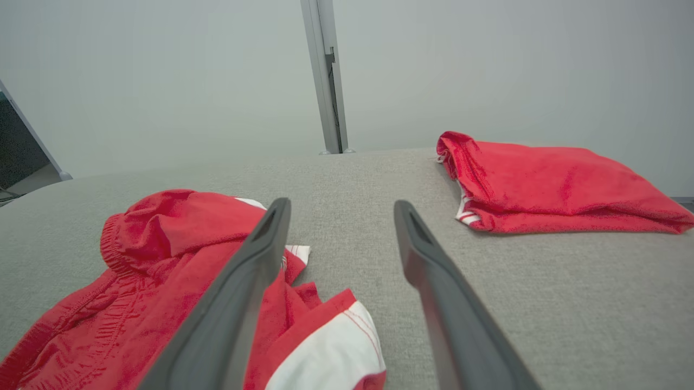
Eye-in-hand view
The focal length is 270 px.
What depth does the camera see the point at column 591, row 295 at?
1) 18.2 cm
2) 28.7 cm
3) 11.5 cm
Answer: 1
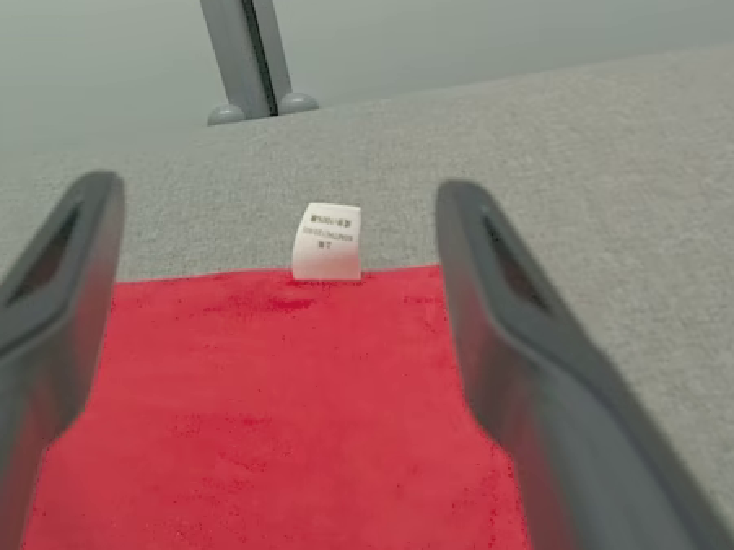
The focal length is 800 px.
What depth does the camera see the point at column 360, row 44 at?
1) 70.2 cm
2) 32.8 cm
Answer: 1
